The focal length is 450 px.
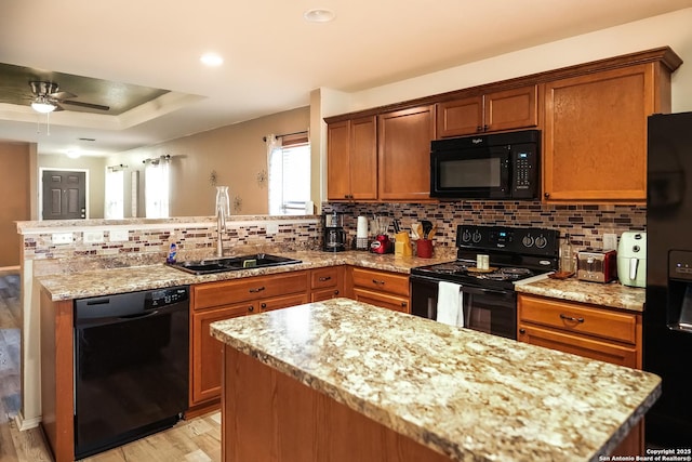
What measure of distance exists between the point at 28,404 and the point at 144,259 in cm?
106

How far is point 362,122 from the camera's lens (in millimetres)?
3707

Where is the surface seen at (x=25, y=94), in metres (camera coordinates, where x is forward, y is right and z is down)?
(5.08, -3.63, -1.54)

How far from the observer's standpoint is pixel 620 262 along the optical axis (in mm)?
2404

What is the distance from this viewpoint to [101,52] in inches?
120

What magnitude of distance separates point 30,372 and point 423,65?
10.9 ft

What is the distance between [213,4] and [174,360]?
200cm

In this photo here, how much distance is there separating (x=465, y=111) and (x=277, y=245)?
1865 mm

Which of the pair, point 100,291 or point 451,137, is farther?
point 451,137

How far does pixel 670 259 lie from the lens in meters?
1.88

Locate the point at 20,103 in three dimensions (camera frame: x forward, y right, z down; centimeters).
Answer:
(555, -404, -158)

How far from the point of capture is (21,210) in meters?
8.01

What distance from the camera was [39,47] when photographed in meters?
2.93

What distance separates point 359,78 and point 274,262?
65.8 inches

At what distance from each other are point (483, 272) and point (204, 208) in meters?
4.56

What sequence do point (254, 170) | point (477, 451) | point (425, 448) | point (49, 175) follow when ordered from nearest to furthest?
point (477, 451) < point (425, 448) < point (254, 170) < point (49, 175)

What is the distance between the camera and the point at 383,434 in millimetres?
1059

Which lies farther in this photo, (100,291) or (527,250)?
(527,250)

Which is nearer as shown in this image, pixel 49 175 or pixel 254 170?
pixel 254 170

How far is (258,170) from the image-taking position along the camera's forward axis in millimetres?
5281

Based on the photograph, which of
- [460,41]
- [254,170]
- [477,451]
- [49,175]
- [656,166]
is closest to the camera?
[477,451]

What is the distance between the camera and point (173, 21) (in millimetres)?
2562

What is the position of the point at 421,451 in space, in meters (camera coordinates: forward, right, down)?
(0.98, 0.16, 0.48)
